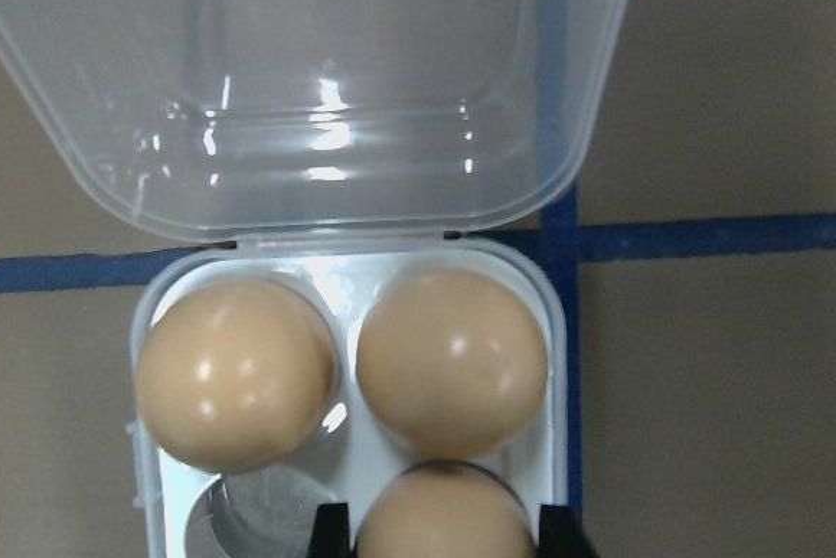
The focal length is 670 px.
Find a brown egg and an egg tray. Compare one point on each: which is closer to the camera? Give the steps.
Brown egg: at (235, 362), depth ≈ 13.2 cm
Egg tray: at (225, 537), depth ≈ 18.2 cm
Comparison: 13.2 < 18.2
Answer: brown egg
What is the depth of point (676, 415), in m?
0.19
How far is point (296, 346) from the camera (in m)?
0.14
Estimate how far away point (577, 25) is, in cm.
17.6
